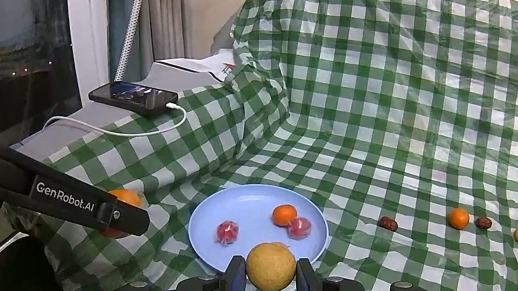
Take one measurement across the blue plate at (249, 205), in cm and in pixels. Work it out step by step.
Real span ≈ 20.0 cm
Opposite edges: (188, 233), (324, 218)
Span in the image = √((324 - 188)² + (233 - 218)²) = 137 px
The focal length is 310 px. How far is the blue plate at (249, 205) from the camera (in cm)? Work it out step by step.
Distance = focal length × real span / span in the image = 310 × 20.0 / 137 = 45.3 cm
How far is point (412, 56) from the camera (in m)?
0.60
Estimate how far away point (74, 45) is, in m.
0.89
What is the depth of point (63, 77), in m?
1.30
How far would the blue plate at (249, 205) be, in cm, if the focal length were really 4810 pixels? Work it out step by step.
Distance = focal length × real span / span in the image = 4810 × 20.0 / 137 = 702.2 cm
